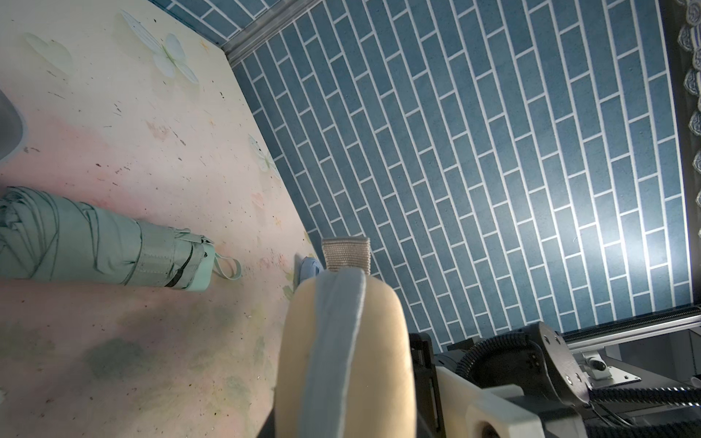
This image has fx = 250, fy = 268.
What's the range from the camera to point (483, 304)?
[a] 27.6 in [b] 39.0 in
[a]
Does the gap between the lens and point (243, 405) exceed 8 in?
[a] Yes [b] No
[a]
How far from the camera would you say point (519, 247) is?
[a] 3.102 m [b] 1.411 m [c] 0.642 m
[c]
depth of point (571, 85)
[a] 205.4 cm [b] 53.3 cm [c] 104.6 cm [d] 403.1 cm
[b]
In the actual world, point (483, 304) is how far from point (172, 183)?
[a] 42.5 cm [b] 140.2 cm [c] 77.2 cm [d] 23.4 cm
[c]
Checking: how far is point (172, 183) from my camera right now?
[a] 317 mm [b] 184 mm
[a]
